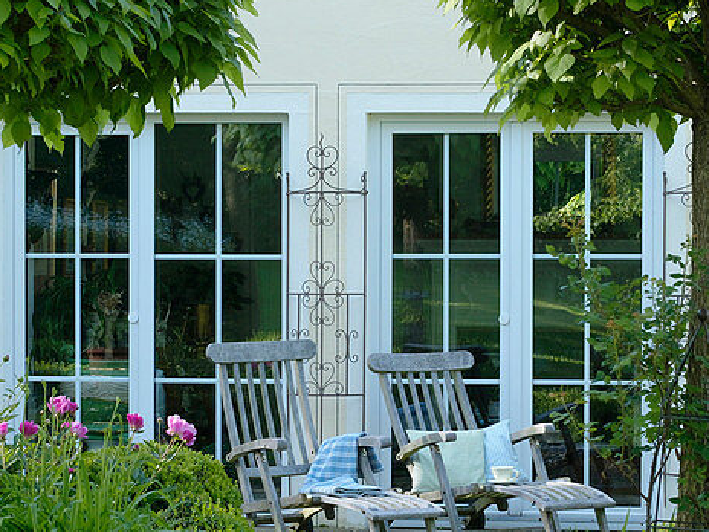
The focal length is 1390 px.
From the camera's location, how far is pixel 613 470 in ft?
26.8

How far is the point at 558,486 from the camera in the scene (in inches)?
270

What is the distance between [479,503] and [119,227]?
2864 millimetres

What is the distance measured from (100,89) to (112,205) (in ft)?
13.1

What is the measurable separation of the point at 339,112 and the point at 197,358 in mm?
1693

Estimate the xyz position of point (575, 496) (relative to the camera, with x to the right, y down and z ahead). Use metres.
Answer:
(1.06, 1.10, 6.65)

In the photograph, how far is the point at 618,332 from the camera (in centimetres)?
428

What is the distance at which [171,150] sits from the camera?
27.5 feet

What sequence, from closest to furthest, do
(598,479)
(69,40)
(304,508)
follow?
(69,40) → (304,508) → (598,479)

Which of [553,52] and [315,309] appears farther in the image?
[315,309]

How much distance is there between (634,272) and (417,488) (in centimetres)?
197

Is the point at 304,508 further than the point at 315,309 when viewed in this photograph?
No

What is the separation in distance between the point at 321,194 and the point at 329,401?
1210 mm

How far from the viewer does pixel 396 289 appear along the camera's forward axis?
27.1ft

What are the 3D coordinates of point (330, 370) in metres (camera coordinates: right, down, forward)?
(-0.14, 0.61, 8.14)

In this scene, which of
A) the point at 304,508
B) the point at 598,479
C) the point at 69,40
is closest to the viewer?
the point at 69,40

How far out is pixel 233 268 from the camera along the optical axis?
835 cm

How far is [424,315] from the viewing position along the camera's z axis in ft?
27.0

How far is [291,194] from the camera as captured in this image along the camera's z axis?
8.24 m

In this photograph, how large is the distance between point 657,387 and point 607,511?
12.5 ft

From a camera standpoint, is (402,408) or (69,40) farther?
(402,408)

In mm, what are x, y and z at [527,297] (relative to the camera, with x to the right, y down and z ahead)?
(1017, 185, 8161)

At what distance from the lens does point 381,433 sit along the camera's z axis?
8100 millimetres
